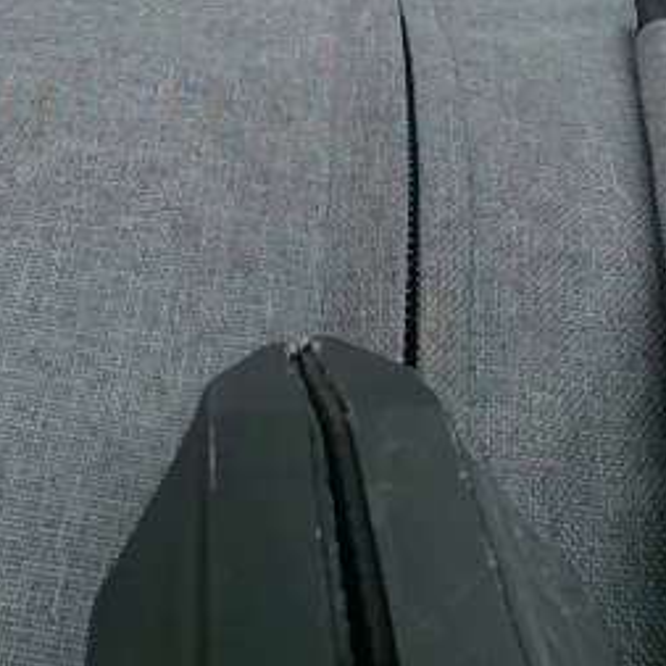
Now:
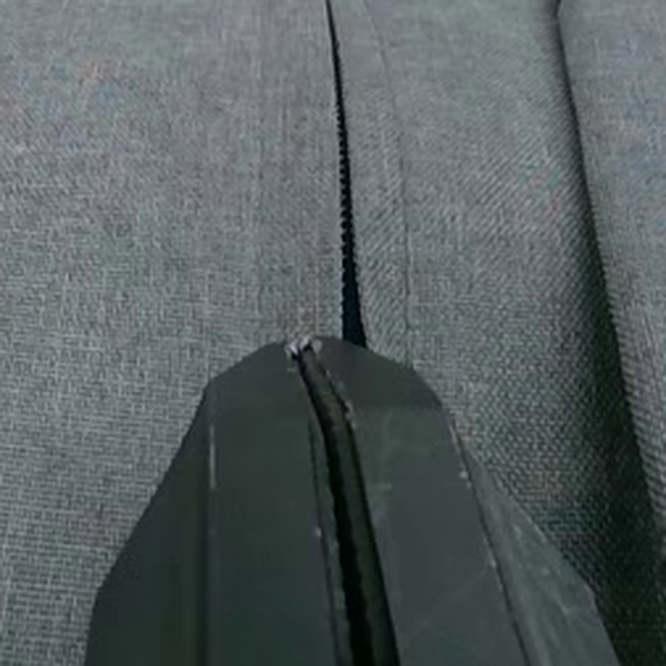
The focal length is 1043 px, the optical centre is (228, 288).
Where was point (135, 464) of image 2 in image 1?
hidden
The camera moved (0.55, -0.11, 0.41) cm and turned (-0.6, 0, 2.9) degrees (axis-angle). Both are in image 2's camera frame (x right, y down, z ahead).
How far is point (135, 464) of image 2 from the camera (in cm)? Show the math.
Same point in image 1: hidden, so can't triangulate
Depth ≈ 9.9 cm
